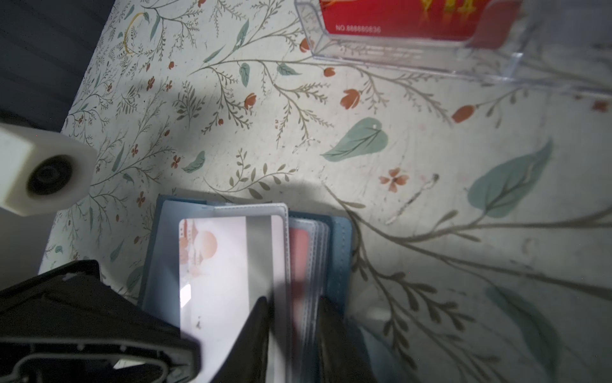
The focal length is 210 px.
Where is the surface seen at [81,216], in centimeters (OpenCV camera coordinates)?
(-26.7, 3.4, 26.7)

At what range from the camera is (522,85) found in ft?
0.276

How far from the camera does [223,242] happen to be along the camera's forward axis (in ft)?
0.339

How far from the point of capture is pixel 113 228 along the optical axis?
0.722ft

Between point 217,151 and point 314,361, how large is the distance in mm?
139

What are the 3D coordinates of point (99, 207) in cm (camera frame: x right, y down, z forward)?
(-22.5, 2.2, 24.7)

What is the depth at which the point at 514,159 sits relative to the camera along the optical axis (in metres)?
0.081

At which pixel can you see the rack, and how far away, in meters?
(413, 53), 0.107 meters

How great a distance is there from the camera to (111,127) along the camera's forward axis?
283 mm

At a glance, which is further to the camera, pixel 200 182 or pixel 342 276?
pixel 200 182

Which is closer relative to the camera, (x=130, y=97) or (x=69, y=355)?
(x=69, y=355)

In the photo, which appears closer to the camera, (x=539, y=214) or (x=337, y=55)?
(x=539, y=214)

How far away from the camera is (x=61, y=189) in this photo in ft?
0.354

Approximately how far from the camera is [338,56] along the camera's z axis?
12.9 cm

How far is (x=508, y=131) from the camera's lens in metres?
0.083

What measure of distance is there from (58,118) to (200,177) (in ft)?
1.602

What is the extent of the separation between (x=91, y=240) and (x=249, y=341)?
0.891 feet

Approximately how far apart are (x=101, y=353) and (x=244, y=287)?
0.066m
